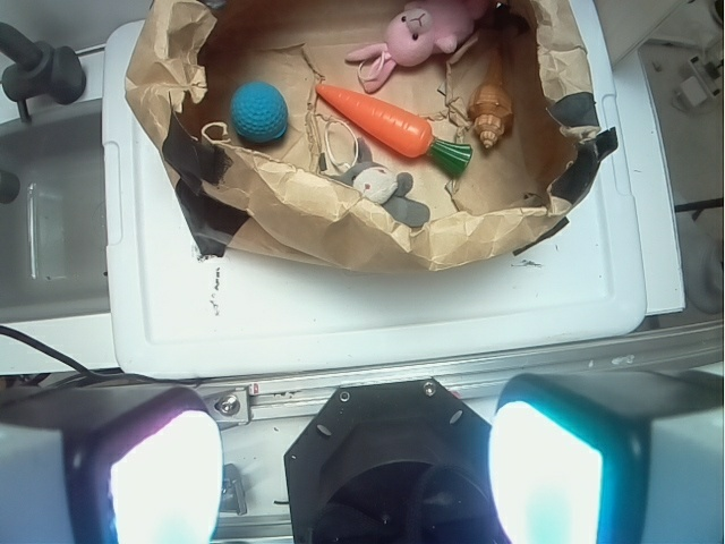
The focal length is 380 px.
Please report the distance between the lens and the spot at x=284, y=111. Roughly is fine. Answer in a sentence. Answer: It's about 271 millimetres away.
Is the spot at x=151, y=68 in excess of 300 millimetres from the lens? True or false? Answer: false
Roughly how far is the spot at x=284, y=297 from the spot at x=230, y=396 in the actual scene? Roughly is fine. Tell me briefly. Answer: Best guess: 88 millimetres.
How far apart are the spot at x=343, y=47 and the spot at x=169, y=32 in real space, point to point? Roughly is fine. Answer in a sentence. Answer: It comes to 161 millimetres.
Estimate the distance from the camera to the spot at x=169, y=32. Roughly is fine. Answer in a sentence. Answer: That's 182 millimetres.
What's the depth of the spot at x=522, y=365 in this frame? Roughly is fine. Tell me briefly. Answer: Looks like 291 millimetres.
